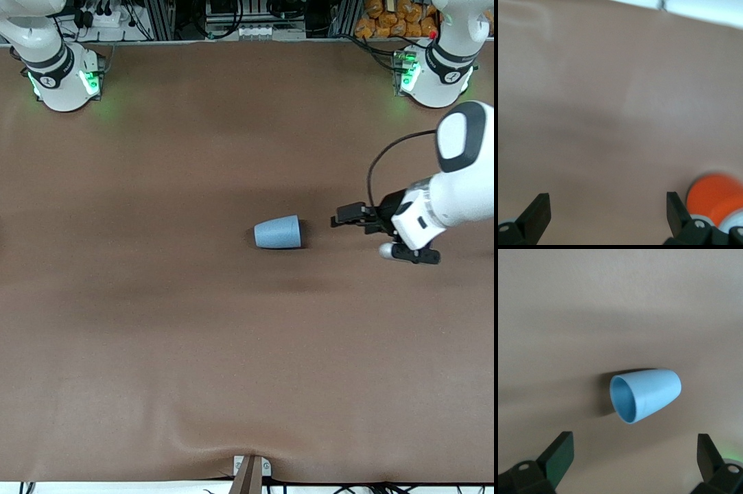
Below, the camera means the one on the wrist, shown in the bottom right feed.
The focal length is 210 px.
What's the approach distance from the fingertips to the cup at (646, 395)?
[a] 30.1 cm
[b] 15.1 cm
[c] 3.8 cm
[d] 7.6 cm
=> [b] 15.1 cm
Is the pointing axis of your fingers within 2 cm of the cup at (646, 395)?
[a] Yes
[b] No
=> [a] Yes
